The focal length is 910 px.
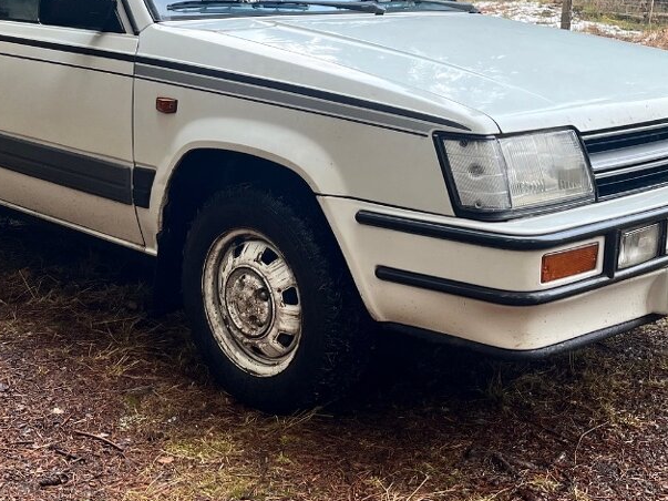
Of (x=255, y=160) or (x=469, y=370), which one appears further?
(x=469, y=370)

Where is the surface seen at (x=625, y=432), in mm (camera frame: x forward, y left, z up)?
(3130, -952, -591)

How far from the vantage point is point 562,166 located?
2.57 meters

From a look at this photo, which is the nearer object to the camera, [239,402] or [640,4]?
[239,402]

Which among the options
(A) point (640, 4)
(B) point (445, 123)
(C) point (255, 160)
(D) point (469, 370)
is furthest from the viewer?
(A) point (640, 4)

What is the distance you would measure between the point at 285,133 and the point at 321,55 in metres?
0.28

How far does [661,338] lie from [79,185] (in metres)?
2.47

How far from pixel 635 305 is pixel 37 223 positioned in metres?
2.49

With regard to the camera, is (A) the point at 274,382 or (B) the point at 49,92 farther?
(B) the point at 49,92

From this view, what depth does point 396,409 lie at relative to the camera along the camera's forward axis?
3.23m

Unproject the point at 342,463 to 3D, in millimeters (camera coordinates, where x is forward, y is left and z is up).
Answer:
(2856, -24, -643)

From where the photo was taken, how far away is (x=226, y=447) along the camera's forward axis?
2928mm

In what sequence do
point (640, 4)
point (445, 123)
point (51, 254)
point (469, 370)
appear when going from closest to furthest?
point (445, 123)
point (469, 370)
point (51, 254)
point (640, 4)

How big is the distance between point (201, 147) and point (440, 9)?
149 cm

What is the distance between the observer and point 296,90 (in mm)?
2753

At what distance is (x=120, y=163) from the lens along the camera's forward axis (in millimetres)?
3349

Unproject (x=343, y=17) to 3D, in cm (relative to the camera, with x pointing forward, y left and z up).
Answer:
(348, -4, 90)

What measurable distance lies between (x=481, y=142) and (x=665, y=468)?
123cm

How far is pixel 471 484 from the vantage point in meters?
2.78

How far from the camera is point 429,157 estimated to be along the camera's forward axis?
2487mm

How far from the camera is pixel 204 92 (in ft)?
9.85

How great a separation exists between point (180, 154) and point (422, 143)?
3.22ft

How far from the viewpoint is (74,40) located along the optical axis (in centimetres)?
343
